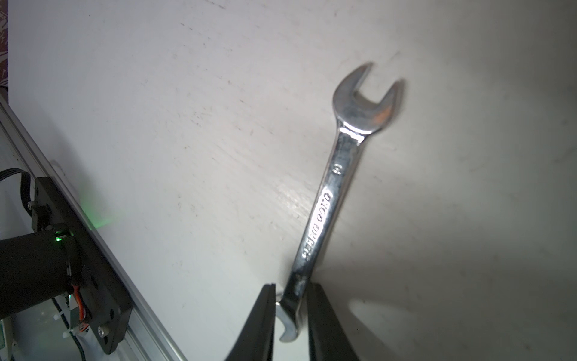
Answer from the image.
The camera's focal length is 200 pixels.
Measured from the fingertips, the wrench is 8.0 centimeters away.
